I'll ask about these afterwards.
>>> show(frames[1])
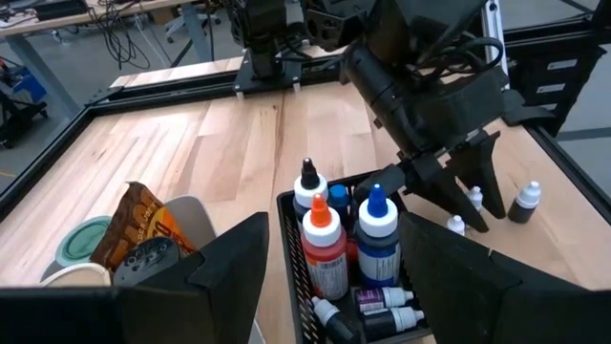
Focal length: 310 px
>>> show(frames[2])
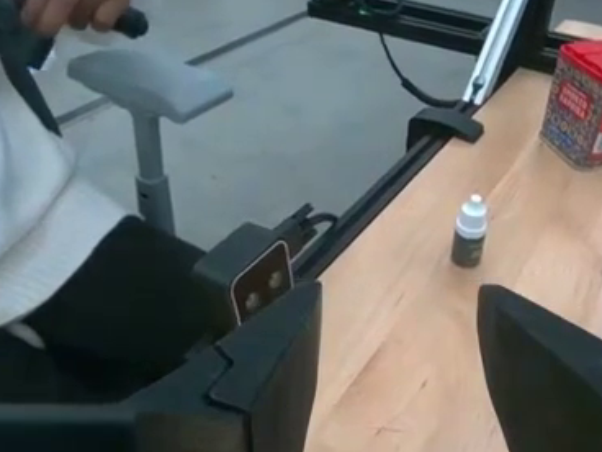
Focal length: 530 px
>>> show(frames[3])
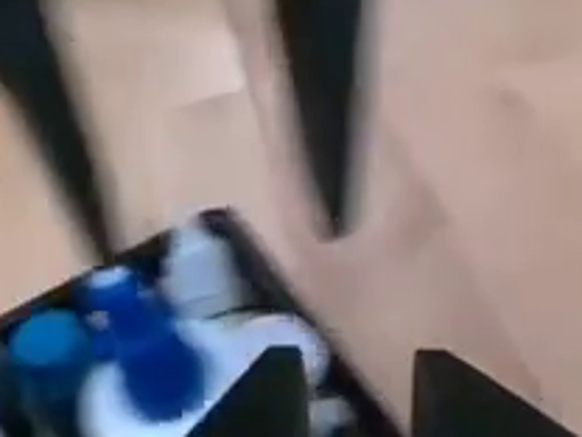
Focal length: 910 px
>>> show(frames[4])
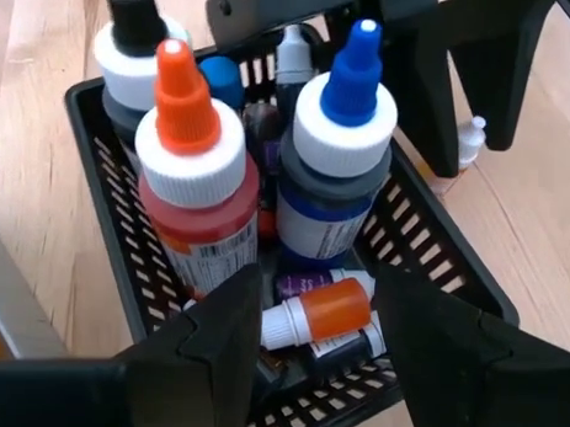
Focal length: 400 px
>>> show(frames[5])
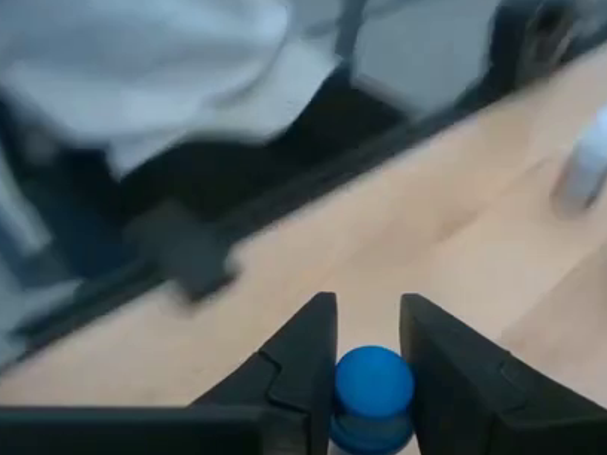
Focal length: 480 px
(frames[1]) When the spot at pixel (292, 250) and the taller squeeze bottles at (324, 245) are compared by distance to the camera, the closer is the taller squeeze bottles at (324, 245).
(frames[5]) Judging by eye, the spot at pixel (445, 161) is 25 centimeters from the camera.
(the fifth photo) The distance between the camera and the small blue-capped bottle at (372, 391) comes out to 9 centimeters.
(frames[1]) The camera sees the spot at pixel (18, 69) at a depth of 268 centimeters.
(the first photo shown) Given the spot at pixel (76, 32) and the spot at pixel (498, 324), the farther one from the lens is the spot at pixel (76, 32).
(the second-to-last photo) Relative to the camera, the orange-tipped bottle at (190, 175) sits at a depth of 9 centimeters.
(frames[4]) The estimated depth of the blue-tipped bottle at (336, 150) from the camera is 10 centimeters.
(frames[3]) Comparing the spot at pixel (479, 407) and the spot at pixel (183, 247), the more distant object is the spot at pixel (183, 247).
